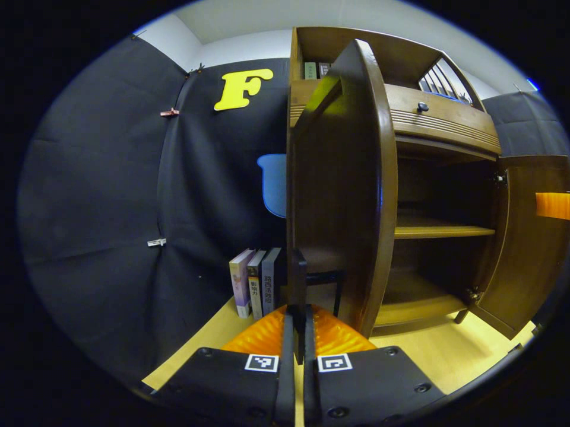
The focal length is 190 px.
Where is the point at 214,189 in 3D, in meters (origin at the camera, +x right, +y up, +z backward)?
(-0.338, 0.130, -0.853)

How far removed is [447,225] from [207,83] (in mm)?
1331

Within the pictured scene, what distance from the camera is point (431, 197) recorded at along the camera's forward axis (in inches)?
23.49

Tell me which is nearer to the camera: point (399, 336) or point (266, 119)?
point (399, 336)

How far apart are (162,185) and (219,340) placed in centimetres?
80.4

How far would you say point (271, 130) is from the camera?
782mm

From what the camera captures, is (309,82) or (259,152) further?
(259,152)

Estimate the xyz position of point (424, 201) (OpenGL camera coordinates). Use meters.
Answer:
(0.550, 0.058, -0.607)

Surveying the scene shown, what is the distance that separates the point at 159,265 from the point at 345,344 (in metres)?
1.00

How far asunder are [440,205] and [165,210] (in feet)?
4.10

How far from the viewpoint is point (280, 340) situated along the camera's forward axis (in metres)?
0.08

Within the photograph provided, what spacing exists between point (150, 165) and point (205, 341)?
0.86 meters

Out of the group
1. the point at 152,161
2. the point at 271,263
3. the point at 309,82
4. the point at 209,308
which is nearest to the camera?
the point at 309,82

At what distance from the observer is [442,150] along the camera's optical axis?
31.0cm

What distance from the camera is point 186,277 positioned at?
907 mm

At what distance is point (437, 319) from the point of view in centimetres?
37.3

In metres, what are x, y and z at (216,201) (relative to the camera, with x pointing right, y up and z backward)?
(-0.327, 0.066, -0.862)

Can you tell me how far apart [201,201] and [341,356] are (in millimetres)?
927

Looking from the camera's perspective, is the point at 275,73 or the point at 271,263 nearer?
the point at 271,263

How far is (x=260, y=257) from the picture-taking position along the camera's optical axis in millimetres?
623

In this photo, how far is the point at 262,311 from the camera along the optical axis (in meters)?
0.59

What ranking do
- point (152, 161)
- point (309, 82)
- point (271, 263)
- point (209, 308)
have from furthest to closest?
point (209, 308) > point (152, 161) > point (271, 263) > point (309, 82)

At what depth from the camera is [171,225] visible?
0.85 m
